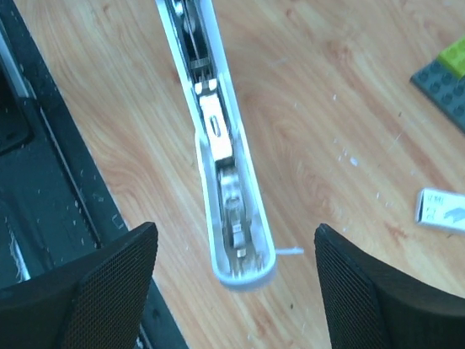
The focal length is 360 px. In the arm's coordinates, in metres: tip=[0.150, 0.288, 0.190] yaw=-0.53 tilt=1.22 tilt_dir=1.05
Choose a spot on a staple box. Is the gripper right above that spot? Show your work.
Staple box: pixel (452, 212)
Spot straight below the gripper: (236, 235)
Error right in the image: about 0.173 m
Error up in the image: about 0.051 m
Image right, in the arm's axes = (cos(yaw), sin(yaw)) = (cos(-0.53), sin(-0.53)) = (0.863, -0.506)
Image up, in the arm's axes = (-sin(yaw), cos(yaw)) = (0.506, 0.863)
Move = error right * image right + error up * image up = 0.173 * (0.863, -0.506) + 0.051 * (0.506, 0.863) = (0.175, -0.044) m
New position = tip + move = (0.150, 0.288) + (0.175, -0.044) = (0.325, 0.244) m
Length of the move = sqrt(0.175^2 + (-0.044)^2) = 0.180 m
Lined up (within 0.02 m)? 0.180 >= 0.02, so no
